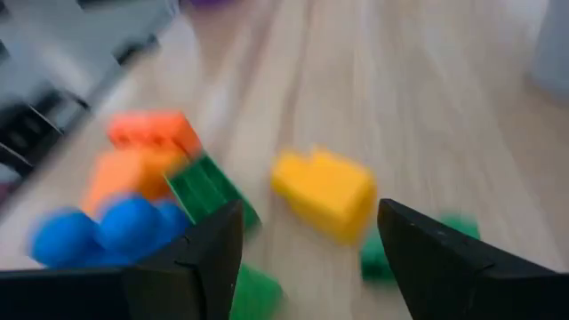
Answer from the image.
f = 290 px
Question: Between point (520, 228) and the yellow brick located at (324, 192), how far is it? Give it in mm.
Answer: 98 millimeters or so.

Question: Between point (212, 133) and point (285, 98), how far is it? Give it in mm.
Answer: 70 millimeters or so.

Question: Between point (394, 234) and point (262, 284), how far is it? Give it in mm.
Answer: 69 millimeters or so.

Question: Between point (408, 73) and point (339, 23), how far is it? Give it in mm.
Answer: 121 millimeters or so.

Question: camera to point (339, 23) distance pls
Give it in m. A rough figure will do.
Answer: Close to 0.32 meters.

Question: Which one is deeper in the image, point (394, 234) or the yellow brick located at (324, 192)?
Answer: The yellow brick located at (324, 192) is the more distant one.

